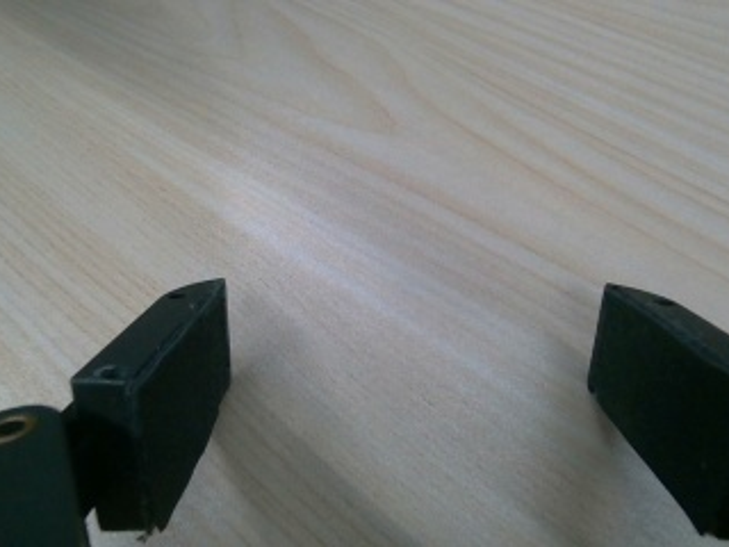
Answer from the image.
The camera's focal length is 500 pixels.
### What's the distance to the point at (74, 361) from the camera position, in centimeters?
10.7

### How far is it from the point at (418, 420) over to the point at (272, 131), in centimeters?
8.9

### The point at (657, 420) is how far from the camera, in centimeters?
7.4

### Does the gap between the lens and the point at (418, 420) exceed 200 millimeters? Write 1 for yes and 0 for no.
0

